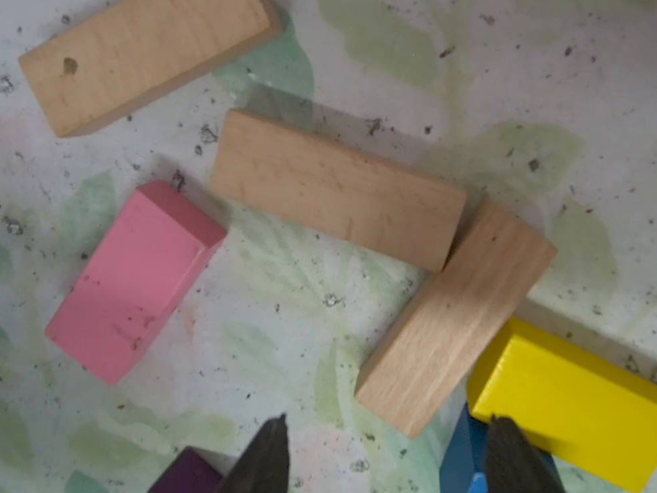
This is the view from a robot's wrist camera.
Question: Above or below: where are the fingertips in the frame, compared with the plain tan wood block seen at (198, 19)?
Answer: below

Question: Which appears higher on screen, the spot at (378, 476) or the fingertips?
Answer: the fingertips

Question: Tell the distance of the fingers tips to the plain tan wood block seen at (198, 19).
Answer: ~11.4 centimeters

